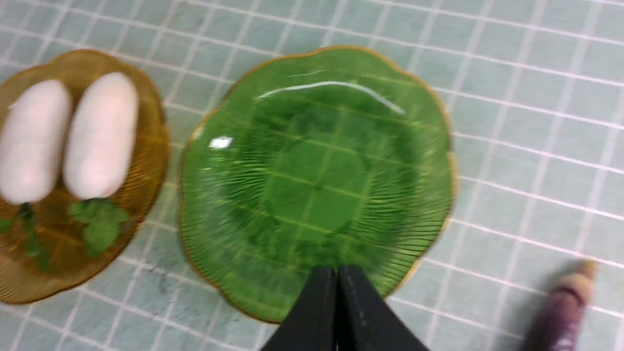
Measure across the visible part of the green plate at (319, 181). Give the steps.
Physical span: about 24.3 cm
Opposite edges: (180, 214), (450, 147)
Apparent span = sqrt((450 - 180)^2 + (214 - 147)^2) = 278 px
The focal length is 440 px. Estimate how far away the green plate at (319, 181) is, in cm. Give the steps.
Depth = focal length * physical span / apparent span = 440 * 24.3 / 278 = 38.5 cm
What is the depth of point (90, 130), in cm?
41.6
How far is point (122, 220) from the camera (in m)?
0.41
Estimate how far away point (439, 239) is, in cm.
38.8
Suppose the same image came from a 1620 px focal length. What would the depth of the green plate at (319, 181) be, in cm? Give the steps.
Depth = focal length * physical span / apparent span = 1620 * 24.3 / 278 = 141.6 cm
